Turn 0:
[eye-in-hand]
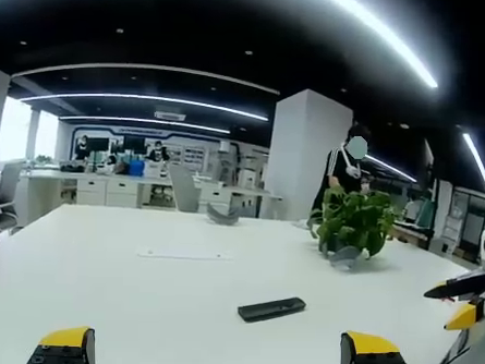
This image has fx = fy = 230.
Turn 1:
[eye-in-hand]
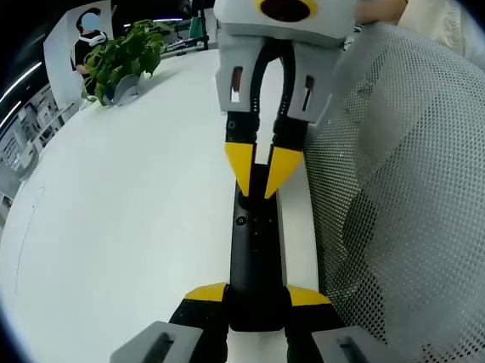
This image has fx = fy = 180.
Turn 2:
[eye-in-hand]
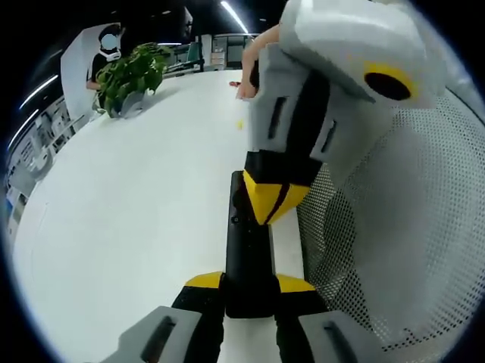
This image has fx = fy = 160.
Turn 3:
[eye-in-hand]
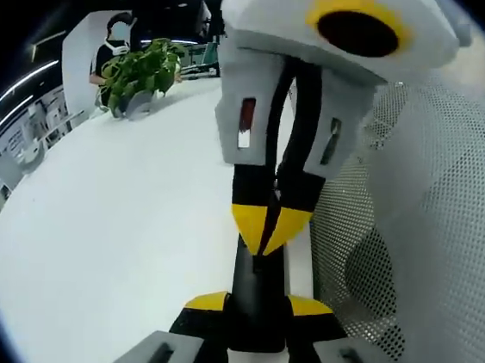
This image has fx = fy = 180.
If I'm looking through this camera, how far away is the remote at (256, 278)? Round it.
Approximately 0.1 m
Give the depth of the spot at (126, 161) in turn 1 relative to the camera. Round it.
Approximately 0.2 m
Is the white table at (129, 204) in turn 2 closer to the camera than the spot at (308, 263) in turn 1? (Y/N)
N
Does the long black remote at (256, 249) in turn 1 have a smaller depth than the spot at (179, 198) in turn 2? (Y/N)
Y
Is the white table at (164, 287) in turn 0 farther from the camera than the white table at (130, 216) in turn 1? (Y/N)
Y
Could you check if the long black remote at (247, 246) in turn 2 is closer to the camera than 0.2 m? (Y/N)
Y
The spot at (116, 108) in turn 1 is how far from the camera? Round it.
Approximately 0.4 m
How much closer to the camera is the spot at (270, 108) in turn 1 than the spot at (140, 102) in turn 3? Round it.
0.2 m
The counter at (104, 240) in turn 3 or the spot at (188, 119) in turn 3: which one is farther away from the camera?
The spot at (188, 119) in turn 3
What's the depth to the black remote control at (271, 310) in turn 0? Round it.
Approximately 0.4 m
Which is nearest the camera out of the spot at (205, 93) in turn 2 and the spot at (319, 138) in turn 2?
The spot at (319, 138) in turn 2
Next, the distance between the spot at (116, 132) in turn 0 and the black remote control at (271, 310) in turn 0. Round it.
Approximately 5.7 m
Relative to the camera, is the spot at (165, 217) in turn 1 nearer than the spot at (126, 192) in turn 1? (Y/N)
Y
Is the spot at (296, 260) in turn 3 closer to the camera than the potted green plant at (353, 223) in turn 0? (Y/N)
Y
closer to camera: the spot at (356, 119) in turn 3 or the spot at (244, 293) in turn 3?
The spot at (356, 119) in turn 3
